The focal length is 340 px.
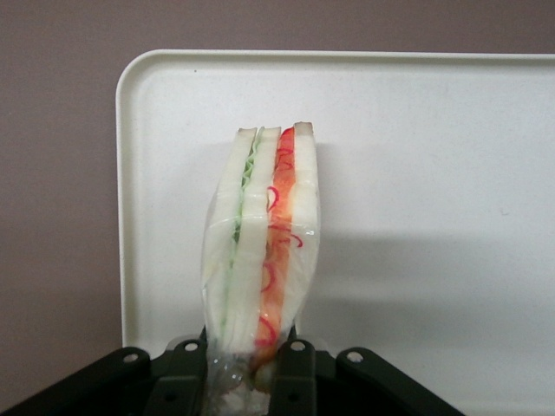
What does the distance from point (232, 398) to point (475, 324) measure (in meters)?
0.217

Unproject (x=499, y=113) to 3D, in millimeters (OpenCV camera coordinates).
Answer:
(158, -71, 240)

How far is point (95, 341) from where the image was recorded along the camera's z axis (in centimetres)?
27.1

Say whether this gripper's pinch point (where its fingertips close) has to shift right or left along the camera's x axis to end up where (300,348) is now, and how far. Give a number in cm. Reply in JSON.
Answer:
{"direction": "right", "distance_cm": 1.9}

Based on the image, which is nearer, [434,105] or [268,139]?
[268,139]

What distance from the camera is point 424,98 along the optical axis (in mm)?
241

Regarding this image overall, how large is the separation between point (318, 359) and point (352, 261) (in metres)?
0.145

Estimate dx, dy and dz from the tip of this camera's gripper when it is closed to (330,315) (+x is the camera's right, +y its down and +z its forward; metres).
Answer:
(0.051, 0.027, 0.095)

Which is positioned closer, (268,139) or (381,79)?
(268,139)

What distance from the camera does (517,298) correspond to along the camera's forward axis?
0.253 m

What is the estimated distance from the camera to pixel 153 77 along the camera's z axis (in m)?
0.245

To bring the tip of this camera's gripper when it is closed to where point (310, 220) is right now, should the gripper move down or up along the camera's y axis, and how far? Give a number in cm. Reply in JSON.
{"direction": "up", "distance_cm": 4.9}

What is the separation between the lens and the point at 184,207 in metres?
0.255

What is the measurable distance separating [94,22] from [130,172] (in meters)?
0.113

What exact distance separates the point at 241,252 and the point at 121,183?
0.144m

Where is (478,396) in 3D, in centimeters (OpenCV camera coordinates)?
(15.5, 14.4, 26.1)

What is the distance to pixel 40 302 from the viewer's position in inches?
10.60

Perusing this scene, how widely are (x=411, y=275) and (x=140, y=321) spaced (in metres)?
0.213

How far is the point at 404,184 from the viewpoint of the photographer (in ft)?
0.810

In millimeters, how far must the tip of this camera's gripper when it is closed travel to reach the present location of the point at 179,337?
129

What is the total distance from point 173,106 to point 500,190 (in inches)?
9.80

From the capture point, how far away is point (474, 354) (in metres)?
0.258

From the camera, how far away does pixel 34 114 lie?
0.254 metres

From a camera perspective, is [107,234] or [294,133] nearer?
[294,133]

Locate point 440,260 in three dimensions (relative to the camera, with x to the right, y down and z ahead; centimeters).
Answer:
(12.0, 3.6, 25.2)
